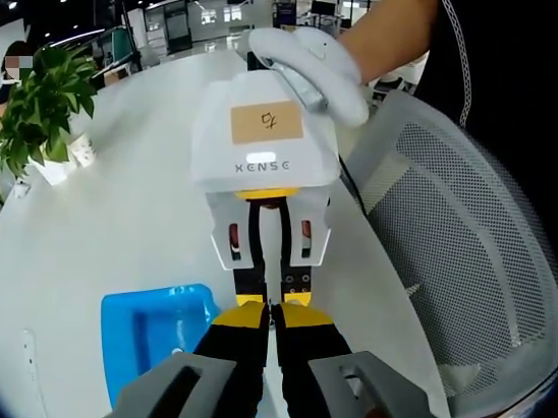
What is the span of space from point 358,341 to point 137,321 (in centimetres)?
23.7

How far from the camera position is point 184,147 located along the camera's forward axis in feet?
1.237

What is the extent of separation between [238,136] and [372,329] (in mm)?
220

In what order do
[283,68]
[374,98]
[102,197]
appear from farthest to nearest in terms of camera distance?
[374,98] → [102,197] → [283,68]

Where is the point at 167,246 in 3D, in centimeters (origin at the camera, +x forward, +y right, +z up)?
(24.5, -14.1, -4.8)

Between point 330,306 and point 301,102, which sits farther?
point 330,306

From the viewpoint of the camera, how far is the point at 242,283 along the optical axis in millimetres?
152

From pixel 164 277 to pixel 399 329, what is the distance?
274mm

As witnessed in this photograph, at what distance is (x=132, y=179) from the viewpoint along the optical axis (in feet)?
1.065

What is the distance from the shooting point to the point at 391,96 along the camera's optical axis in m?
0.232

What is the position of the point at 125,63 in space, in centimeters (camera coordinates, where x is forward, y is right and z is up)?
(96.4, -107.4, 103.4)

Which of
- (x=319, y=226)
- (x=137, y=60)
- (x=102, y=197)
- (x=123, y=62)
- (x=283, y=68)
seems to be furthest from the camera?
(x=137, y=60)

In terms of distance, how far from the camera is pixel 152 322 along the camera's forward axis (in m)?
0.181

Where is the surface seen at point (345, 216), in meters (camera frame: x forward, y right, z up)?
(0.277, 0.089, -0.010)

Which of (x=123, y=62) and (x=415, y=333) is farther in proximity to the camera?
(x=123, y=62)

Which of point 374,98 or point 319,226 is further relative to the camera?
point 374,98

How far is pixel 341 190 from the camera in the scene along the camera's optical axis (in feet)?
1.003

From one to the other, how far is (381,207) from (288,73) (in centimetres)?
28.0

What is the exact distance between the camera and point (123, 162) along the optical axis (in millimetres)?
360

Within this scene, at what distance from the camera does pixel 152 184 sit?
0.315 meters

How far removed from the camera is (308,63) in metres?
0.069

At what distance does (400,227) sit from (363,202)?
0.252 feet

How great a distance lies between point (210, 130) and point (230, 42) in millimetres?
5301
